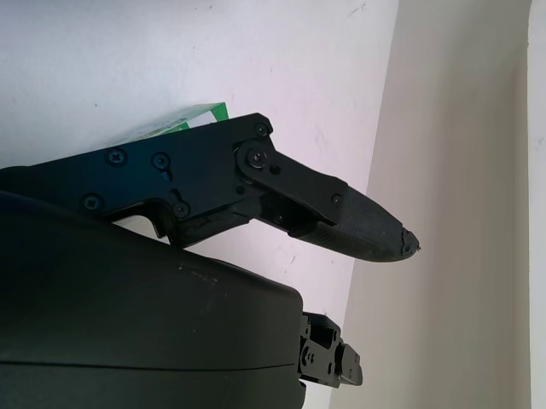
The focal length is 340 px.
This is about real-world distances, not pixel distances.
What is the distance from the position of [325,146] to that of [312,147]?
36 millimetres

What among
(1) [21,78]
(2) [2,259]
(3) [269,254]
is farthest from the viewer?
(3) [269,254]

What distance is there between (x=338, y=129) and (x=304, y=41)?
13.7 centimetres

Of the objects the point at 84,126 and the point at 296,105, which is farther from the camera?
the point at 296,105

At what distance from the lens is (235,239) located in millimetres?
288

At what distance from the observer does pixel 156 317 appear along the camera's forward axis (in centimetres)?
6.2

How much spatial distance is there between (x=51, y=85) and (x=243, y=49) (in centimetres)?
16.5

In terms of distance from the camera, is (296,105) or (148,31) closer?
(148,31)

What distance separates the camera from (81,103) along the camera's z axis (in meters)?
0.179

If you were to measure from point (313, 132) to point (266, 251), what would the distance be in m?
0.166

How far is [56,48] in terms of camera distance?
168mm

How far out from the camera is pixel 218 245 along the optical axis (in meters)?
0.270

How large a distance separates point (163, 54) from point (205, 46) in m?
0.042

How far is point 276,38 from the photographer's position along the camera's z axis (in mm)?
330

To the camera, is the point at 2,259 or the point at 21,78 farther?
the point at 21,78

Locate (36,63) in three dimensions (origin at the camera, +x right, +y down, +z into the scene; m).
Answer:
(-0.118, -0.069, 0.161)

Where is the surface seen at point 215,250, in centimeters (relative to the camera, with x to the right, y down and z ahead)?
(-5.1, 3.5, 26.6)

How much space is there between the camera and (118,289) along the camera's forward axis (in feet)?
0.187

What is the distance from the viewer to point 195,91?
0.246 m

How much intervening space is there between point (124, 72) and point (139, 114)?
0.082 ft

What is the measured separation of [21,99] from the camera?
157 mm

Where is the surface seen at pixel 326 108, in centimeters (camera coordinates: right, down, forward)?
(6.0, -12.6, 43.6)

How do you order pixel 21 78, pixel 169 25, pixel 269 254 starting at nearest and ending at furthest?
pixel 21 78 → pixel 169 25 → pixel 269 254
